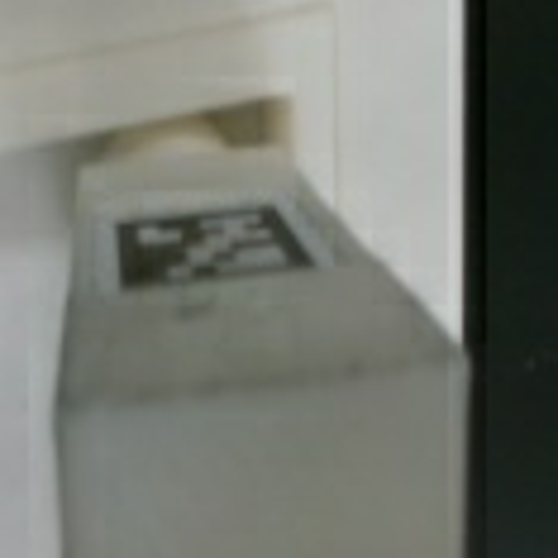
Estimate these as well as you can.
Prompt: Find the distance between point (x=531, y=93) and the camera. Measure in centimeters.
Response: 15.7 cm

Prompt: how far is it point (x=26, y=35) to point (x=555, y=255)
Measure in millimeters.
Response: 110 mm

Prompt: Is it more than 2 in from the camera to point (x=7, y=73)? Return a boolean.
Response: true

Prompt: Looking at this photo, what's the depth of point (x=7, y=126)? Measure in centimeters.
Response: 10.8 cm

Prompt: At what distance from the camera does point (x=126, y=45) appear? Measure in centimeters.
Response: 11.0 cm

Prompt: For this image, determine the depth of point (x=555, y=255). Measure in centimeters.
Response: 16.4 cm

